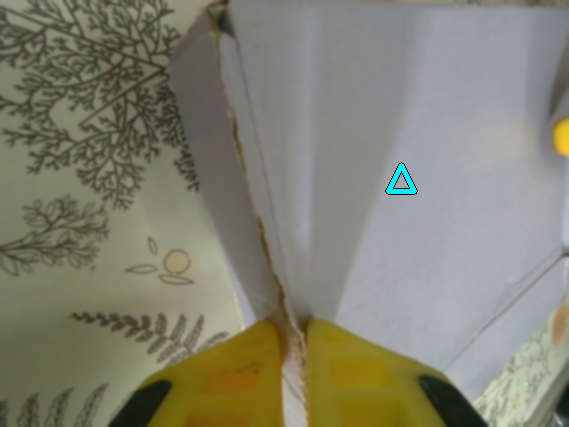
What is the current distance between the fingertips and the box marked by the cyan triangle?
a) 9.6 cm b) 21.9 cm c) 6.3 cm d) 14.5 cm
c)
